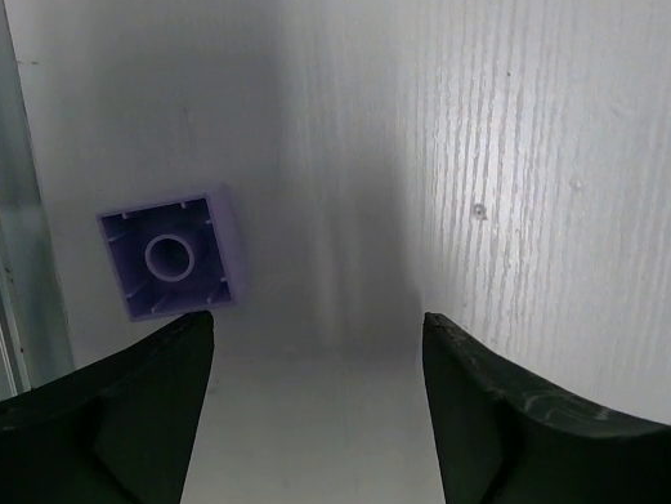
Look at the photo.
farther from viewpoint point (627, 406) vs point (643, 81):
point (627, 406)
line length point (643, 81) to point (410, 213):
7.4 cm
point (183, 148) to point (367, 406) dist:
10.2 cm
point (593, 382) camera depth:
16.7 cm
